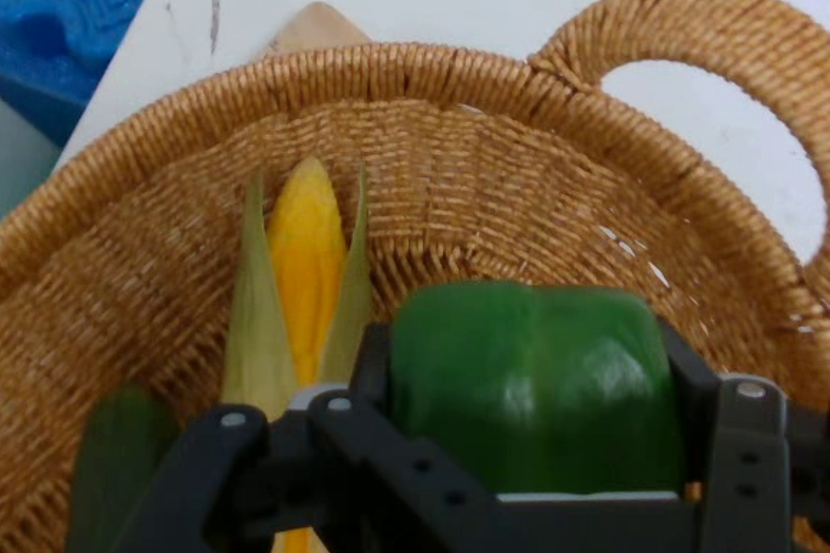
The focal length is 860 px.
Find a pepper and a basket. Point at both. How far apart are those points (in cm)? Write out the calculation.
Pepper: at (541, 384), depth ≈ 15.4 cm
Basket: at (512, 172), depth ≈ 28.8 cm
Difference in the image plane ≈ 5.4 cm
Depth difference = 28.8 - 15.4 = 13.4 cm
Distance = sqrt(difference in the image plane^2 + depth difference^2) = sqrt(5.4^2 + 13.4^2) = 14.4 cm
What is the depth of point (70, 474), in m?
0.304
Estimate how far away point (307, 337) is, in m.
0.262
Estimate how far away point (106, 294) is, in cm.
29.4
